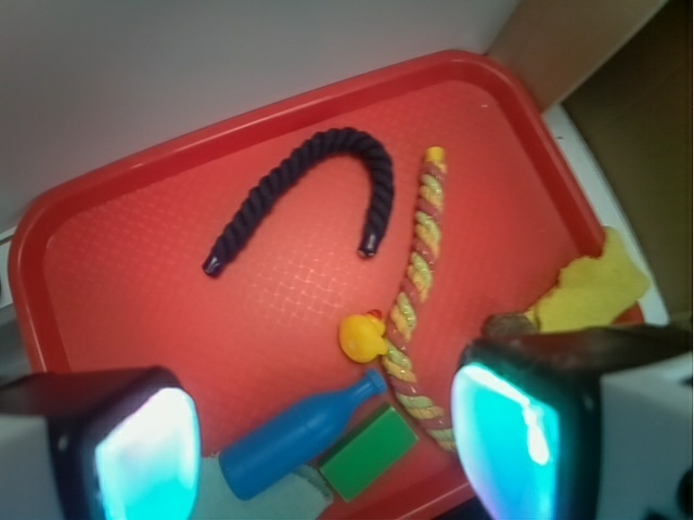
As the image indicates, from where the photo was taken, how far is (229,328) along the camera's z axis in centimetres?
24.4

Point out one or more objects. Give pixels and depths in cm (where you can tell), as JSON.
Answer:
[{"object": "red tray", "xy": [98, 196], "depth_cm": 24.7}, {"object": "blue rope", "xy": [284, 174]}]

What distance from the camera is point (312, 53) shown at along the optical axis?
23.4cm

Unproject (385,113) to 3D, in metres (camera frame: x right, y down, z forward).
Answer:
(0.045, -0.121, 0.282)

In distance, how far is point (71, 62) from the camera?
0.169m

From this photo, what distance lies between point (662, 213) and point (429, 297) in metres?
0.205

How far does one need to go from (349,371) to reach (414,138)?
0.605 ft

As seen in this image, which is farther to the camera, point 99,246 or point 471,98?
point 471,98

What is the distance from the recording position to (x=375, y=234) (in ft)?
0.823

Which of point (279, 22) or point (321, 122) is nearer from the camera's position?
point (279, 22)

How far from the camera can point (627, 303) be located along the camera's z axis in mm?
249

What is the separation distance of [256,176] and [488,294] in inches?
7.59

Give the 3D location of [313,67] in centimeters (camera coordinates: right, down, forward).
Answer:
(-1.1, -13.9, 24.7)

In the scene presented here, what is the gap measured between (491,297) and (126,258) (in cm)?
26.5

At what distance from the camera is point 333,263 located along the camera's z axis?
0.257 m

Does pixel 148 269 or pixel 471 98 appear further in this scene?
pixel 471 98

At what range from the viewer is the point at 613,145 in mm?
281

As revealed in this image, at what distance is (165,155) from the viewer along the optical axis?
0.818ft
